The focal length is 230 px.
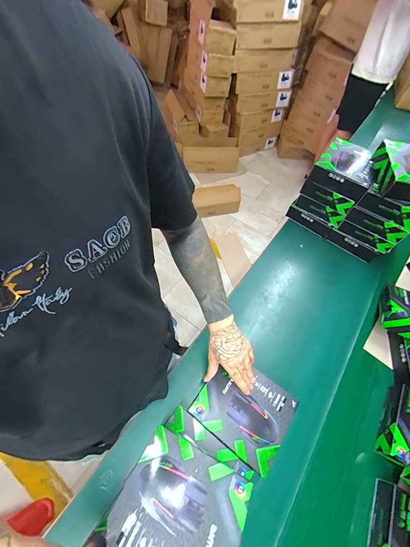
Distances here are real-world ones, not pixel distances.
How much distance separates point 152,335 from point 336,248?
0.681 metres

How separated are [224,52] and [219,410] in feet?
6.303

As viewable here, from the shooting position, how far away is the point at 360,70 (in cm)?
123.0

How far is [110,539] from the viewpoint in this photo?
12.48 inches

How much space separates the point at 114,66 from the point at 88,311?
0.694 feet

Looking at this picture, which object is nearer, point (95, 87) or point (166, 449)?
point (95, 87)

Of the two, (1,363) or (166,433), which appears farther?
(166,433)

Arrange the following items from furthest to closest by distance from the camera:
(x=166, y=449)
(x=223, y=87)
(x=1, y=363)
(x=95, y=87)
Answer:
(x=223, y=87) → (x=166, y=449) → (x=1, y=363) → (x=95, y=87)

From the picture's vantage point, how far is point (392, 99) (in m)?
1.355

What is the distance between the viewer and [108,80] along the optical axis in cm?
17.9

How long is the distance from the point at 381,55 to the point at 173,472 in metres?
1.714

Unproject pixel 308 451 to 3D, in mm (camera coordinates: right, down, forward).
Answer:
(230, 396, 521)

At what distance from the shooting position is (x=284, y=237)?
788 millimetres

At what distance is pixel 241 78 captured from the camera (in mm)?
1697

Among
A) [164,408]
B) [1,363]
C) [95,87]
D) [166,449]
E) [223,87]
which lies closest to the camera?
[95,87]

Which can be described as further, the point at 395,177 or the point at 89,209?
the point at 395,177

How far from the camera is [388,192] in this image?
1.952ft

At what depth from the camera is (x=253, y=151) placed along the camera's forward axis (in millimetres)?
2283

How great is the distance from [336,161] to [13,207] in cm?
78.0

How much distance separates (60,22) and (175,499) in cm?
54.9

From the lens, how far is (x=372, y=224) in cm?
67.0

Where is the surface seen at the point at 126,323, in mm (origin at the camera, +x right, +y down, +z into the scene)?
(-97, 62, 289)

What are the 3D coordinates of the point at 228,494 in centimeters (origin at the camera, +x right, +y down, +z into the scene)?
(3.8, 35.0, 36.9)
